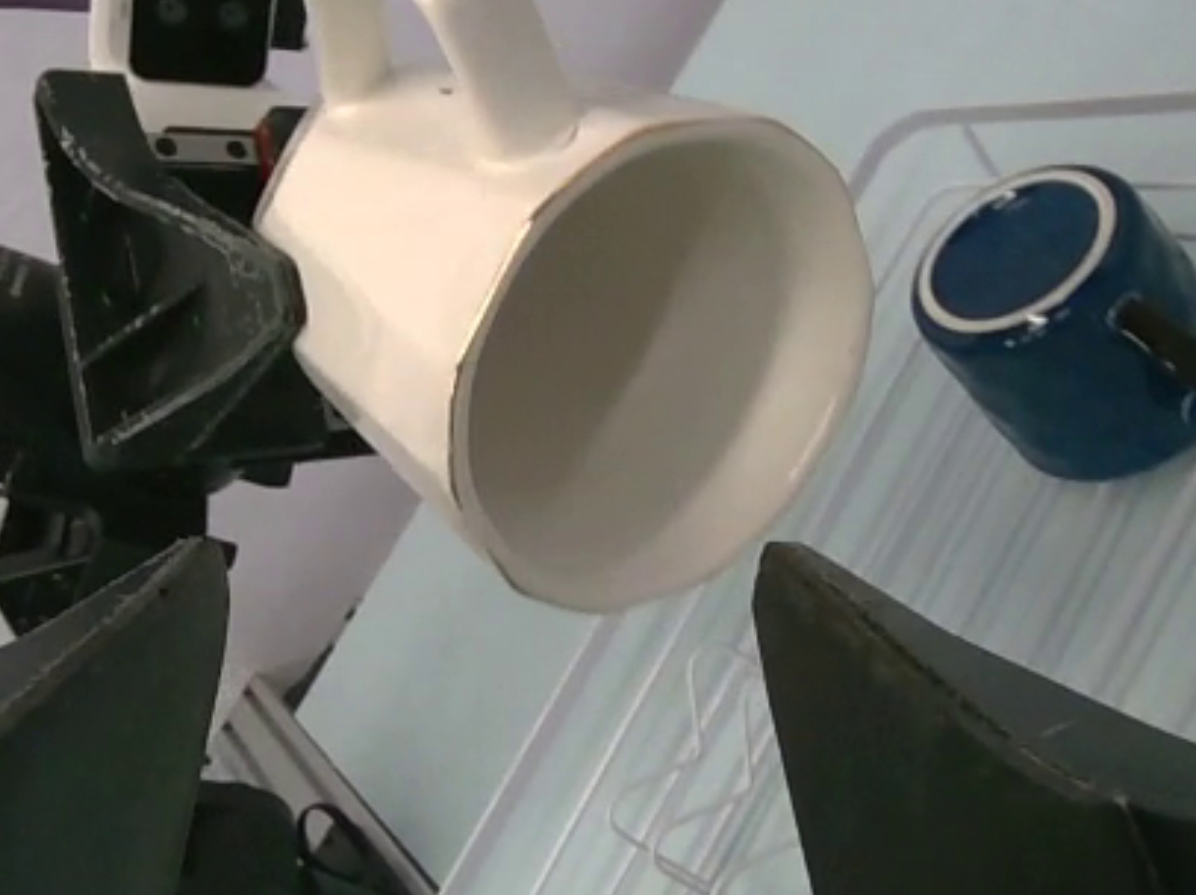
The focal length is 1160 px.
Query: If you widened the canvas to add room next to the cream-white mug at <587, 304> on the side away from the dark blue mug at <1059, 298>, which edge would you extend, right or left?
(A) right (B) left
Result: (B)
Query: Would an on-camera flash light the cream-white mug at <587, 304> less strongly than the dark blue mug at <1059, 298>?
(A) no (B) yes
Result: (A)
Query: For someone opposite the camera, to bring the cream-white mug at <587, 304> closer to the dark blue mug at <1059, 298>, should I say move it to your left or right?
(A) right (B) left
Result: (B)
